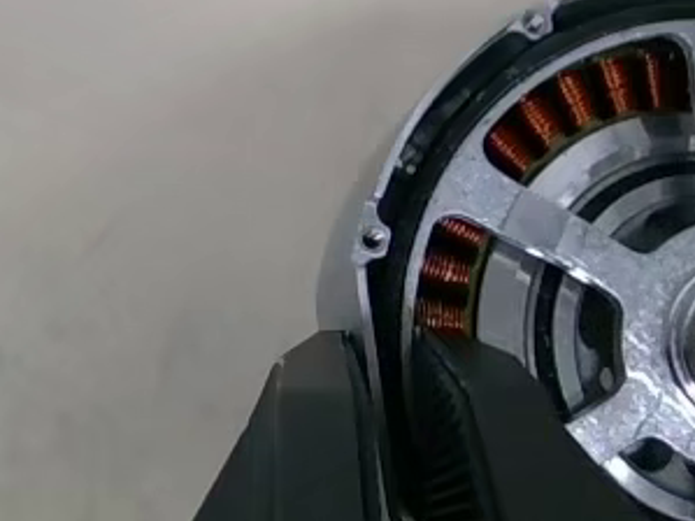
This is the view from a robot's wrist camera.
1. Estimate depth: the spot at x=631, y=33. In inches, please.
4.0 inches
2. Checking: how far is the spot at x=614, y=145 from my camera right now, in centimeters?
10.4 centimeters
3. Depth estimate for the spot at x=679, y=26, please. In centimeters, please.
10.2 centimeters
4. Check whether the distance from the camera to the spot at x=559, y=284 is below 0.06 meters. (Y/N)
N
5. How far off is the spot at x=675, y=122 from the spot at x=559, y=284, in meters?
0.023 meters
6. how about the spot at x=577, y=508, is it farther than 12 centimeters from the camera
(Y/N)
N
